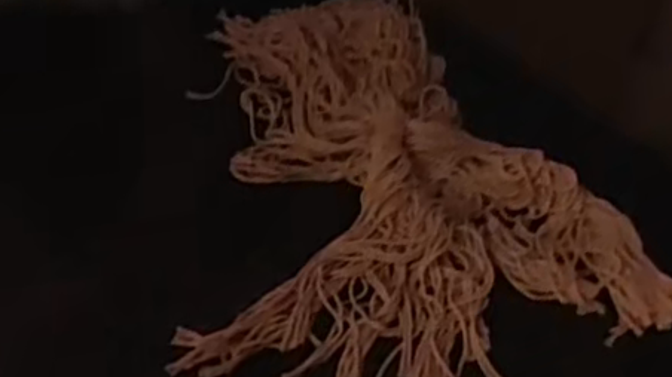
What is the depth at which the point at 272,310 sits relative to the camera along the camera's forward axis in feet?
1.464

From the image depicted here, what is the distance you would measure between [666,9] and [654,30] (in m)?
0.038

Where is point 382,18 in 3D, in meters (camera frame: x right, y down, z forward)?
(0.031, -0.112, 0.631)

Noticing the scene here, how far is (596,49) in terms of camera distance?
1645 millimetres

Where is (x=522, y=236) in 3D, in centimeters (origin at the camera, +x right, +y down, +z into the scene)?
(9.8, 2.5, 50.2)

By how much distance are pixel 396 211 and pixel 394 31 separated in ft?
0.545

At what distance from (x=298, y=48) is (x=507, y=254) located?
0.689 ft

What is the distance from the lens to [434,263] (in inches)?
19.03

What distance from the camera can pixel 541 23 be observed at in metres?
1.783

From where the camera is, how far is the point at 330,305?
455mm

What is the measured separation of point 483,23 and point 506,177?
4.684ft

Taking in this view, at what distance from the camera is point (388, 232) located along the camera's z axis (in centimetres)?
49.5

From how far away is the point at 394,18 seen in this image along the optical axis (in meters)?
0.631

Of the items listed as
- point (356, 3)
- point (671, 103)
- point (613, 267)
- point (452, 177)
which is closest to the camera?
point (613, 267)

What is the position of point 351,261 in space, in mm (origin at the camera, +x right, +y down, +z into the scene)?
(8, 37, 477)

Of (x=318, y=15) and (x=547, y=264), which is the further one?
(x=318, y=15)

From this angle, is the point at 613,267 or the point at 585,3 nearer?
the point at 613,267

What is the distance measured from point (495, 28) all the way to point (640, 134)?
463 millimetres

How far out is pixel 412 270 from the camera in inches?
18.78

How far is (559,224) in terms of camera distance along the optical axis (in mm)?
513

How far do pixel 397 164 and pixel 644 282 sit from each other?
0.144m

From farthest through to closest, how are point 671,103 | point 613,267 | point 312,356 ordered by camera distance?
point 671,103
point 613,267
point 312,356

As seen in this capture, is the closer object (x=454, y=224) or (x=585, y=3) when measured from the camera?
(x=454, y=224)
